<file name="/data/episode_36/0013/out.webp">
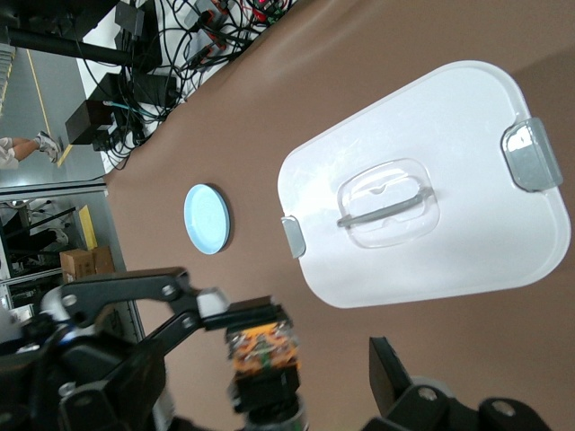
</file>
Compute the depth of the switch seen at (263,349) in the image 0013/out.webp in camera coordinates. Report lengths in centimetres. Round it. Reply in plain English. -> The switch seen at (263,349) in the image 0013/out.webp sits about 24cm away.
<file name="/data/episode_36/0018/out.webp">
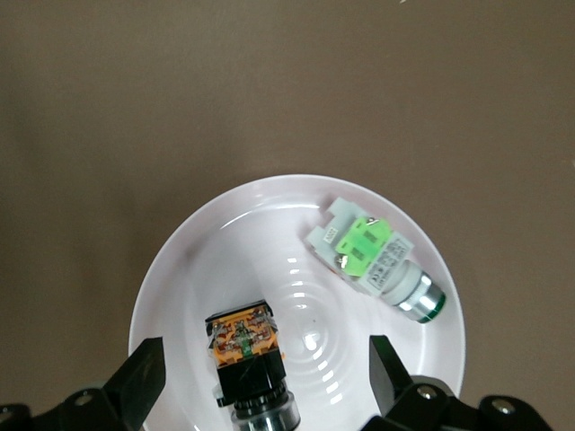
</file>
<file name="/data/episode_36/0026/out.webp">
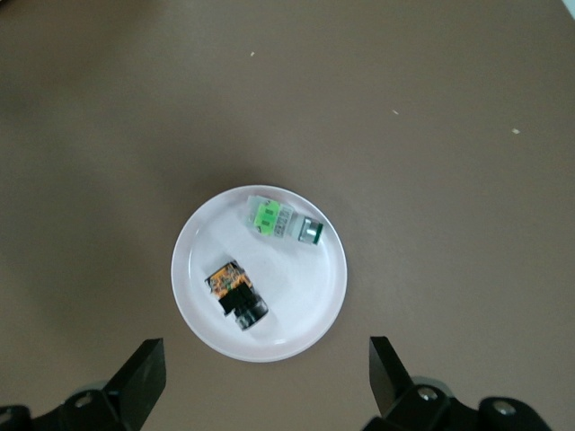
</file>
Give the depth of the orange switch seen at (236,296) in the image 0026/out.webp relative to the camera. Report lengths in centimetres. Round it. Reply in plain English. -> Close to 35cm.
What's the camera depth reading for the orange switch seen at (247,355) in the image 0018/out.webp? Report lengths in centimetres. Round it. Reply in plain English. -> I'd say 18cm.
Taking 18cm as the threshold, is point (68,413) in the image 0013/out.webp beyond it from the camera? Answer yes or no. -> no
